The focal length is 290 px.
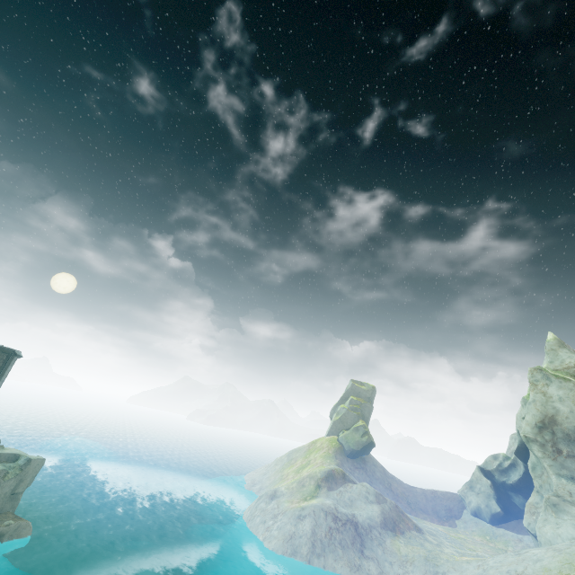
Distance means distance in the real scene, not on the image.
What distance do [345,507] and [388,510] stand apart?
6.12m

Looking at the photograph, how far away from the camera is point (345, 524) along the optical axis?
35.3 meters

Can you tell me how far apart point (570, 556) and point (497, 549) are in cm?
2033

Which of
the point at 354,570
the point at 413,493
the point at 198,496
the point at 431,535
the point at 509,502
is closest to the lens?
the point at 354,570

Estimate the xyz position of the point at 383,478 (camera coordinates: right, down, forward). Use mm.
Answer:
(18939, 37789, 56906)

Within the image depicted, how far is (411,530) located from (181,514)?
40.8 metres

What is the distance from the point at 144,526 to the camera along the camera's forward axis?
49.5m

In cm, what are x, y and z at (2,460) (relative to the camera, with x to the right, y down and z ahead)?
(-2859, 1733, 2881)

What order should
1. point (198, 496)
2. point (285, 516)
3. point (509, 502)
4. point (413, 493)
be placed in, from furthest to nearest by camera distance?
point (198, 496) > point (413, 493) > point (509, 502) > point (285, 516)

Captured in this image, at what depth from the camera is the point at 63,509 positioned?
50.9 m

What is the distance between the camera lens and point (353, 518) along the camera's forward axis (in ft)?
120

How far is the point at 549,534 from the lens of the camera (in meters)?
30.4

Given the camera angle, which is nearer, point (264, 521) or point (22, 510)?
point (264, 521)

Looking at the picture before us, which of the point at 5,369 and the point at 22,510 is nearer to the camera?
the point at 5,369

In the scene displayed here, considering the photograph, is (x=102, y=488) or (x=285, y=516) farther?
(x=102, y=488)

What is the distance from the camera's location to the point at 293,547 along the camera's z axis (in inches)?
1287

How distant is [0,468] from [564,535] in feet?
184

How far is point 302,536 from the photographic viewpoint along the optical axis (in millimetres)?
33656

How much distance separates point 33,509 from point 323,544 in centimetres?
5594

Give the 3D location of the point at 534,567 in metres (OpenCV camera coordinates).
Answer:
(22.65, 25.70, 26.41)

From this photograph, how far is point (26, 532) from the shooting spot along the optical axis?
25.9 metres

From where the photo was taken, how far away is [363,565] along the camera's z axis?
3145 cm

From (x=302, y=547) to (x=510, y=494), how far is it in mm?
40567
